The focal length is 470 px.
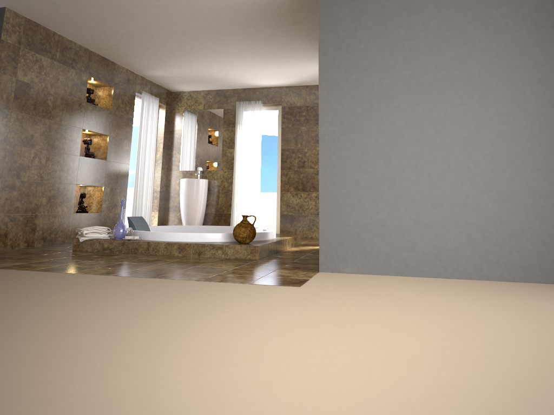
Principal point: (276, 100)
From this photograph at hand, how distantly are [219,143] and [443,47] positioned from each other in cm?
509

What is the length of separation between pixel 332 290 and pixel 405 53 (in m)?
1.94

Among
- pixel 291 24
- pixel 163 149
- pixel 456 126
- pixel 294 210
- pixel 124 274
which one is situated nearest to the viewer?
pixel 124 274

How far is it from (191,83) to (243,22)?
2.94 metres

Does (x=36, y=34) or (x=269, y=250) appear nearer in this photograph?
(x=269, y=250)

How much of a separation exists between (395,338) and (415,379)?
0.44 m

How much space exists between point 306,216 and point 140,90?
3337 millimetres

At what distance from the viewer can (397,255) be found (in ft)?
11.4

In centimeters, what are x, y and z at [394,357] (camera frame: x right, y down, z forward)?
(39, 86, 156)

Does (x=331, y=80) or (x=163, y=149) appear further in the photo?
(x=163, y=149)

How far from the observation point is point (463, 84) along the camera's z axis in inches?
142

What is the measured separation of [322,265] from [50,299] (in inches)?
75.9

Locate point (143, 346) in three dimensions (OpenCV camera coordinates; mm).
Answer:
(-470, 865, 1642)

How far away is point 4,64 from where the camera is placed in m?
4.90

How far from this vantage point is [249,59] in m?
6.60

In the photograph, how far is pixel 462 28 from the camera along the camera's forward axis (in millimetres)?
3706

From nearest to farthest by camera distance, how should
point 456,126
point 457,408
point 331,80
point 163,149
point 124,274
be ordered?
point 457,408 < point 124,274 < point 456,126 < point 331,80 < point 163,149

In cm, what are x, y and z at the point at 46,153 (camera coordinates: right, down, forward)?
(-268, 62, 543)

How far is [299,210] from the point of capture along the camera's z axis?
7.51m

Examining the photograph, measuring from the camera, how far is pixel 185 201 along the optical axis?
7.57 metres

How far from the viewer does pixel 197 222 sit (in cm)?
757

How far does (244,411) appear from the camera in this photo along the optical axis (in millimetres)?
1133

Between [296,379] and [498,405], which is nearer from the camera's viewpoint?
[498,405]
